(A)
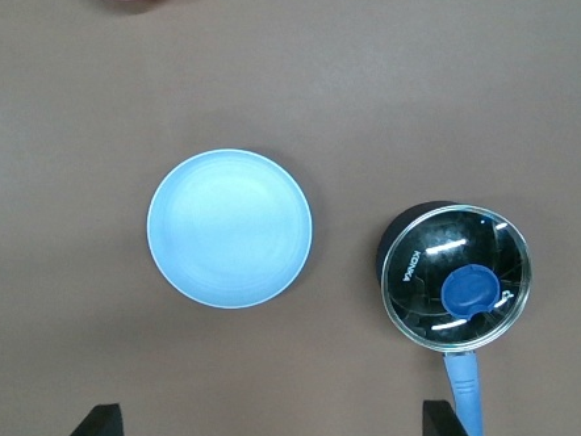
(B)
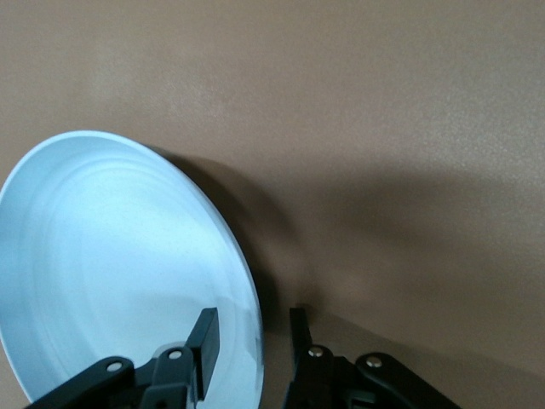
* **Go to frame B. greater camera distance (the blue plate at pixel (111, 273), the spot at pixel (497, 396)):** blue plate at pixel (111, 273)
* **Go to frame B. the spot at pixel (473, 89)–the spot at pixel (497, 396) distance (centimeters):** 12
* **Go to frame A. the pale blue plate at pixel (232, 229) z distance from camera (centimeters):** 64
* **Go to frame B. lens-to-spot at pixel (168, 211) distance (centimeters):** 18
